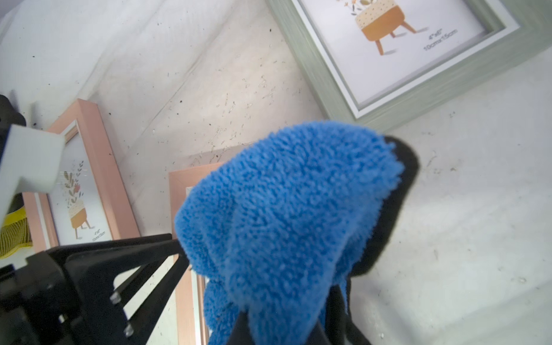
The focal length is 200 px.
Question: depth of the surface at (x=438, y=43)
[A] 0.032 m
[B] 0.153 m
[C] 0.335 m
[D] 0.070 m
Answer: [B] 0.153 m

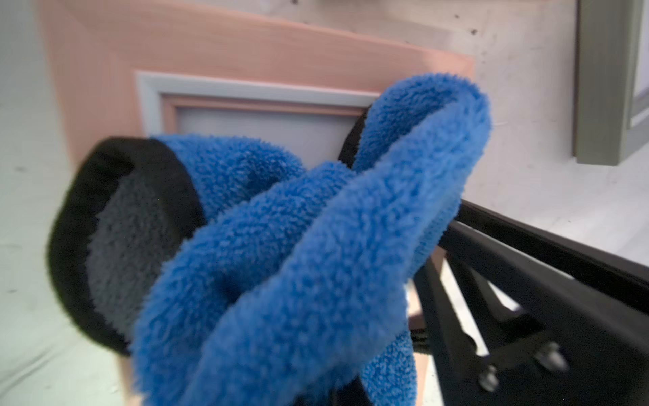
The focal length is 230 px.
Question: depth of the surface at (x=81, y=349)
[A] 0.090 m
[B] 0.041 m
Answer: [A] 0.090 m

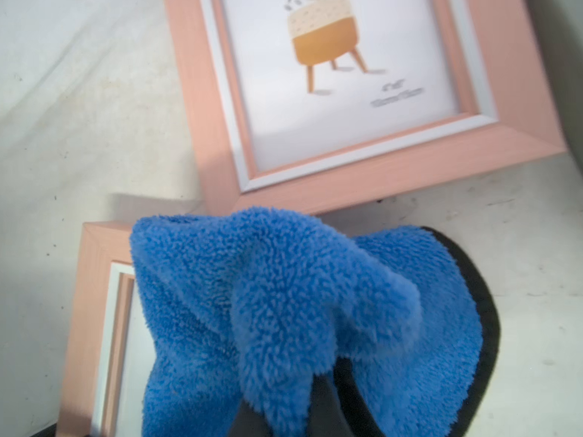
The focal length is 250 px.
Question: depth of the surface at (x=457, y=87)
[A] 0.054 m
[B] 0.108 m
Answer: [B] 0.108 m

